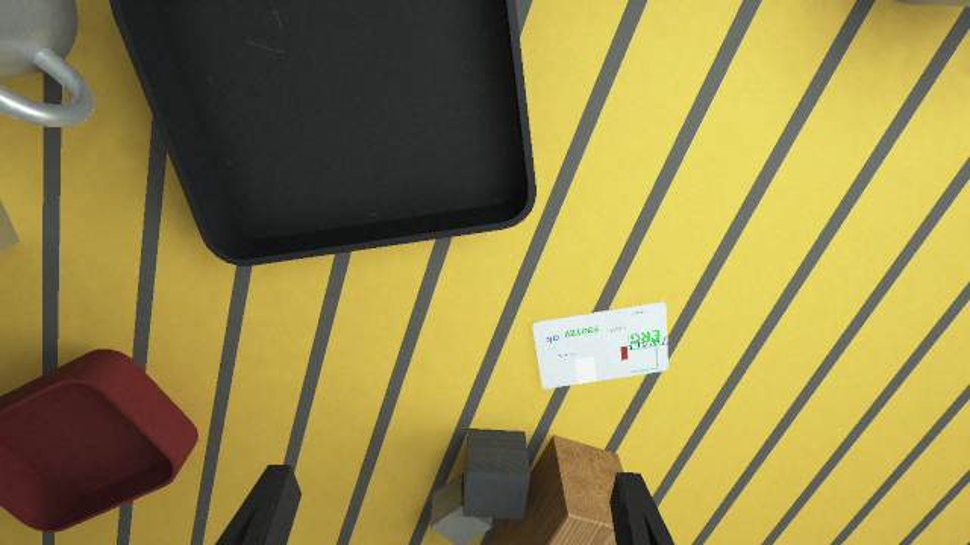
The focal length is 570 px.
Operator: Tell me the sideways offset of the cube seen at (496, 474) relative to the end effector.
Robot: right 11 millimeters
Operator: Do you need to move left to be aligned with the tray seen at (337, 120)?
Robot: yes
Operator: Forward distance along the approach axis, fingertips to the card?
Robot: 194 millimeters
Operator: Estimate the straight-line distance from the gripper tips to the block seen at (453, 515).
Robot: 294 millimeters
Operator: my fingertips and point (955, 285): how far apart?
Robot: 385 millimeters
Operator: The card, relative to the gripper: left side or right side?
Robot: right
